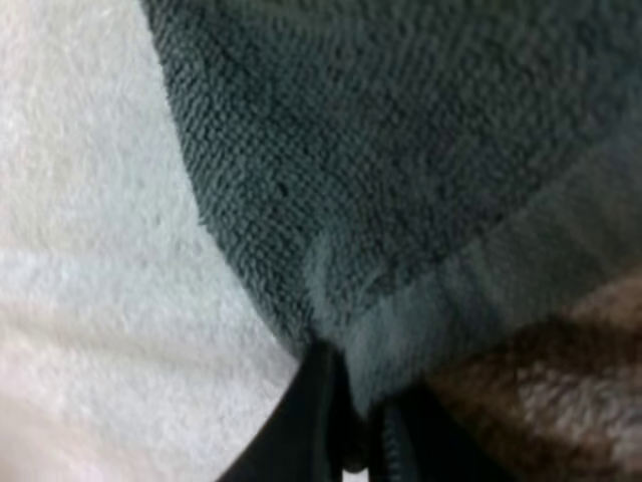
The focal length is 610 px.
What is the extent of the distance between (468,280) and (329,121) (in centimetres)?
4.2

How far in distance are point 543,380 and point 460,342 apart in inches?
0.56

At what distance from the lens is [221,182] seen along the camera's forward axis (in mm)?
136

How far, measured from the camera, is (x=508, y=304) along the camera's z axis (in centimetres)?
10.4

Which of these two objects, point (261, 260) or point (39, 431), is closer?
point (261, 260)

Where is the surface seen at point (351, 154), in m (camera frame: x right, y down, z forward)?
(0.005, -0.019, 0.119)

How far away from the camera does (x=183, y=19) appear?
0.444 feet

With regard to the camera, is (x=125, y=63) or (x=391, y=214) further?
(x=125, y=63)

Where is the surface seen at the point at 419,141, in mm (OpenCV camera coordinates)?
(17, -20, 112)

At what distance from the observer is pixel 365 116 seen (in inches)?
4.59

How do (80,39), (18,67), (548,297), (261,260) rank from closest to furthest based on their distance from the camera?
(548,297), (261,260), (80,39), (18,67)

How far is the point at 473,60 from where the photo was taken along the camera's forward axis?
10.5cm

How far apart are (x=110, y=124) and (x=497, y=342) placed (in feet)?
0.39

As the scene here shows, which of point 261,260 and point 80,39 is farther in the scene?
point 80,39

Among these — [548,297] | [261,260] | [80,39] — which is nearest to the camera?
[548,297]

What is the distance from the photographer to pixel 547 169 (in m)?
0.10

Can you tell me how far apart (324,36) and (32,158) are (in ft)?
0.45

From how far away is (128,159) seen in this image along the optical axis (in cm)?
16.4

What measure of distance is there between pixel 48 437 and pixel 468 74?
0.707 ft

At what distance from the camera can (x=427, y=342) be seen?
10.3 cm

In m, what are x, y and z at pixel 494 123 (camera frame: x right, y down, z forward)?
(0.028, -0.022, 0.104)

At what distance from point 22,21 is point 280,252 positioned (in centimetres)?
13.7

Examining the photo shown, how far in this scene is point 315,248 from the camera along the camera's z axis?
125 millimetres
